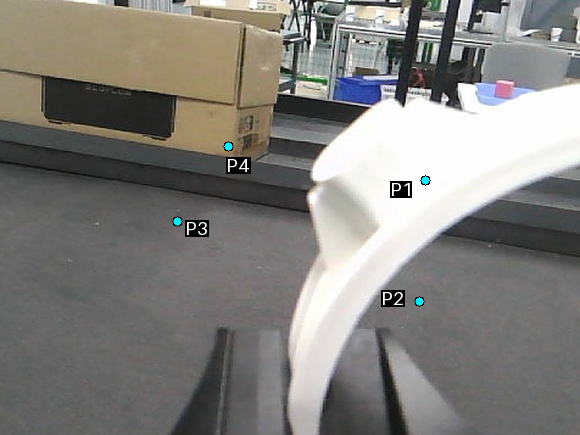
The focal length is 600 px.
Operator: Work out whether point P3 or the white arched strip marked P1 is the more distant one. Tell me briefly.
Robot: It would be point P3.
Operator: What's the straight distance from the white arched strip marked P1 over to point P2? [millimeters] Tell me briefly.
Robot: Straight line: 713 mm.
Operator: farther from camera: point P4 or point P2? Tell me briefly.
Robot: The more distant is point P4.
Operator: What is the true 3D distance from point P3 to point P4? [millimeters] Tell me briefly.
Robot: They're about 164 mm apart.
